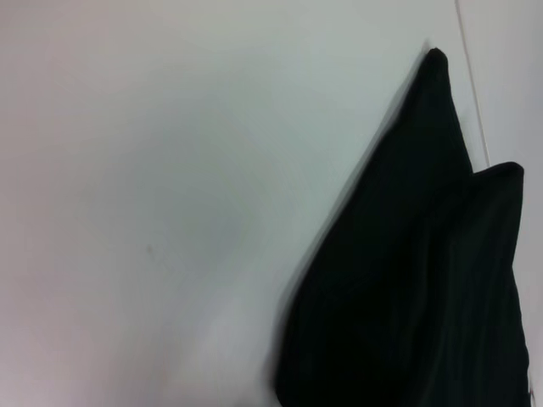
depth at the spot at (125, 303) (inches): 5.3
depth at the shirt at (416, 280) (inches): 8.9
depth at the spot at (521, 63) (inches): 17.0
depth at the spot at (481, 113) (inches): 14.1
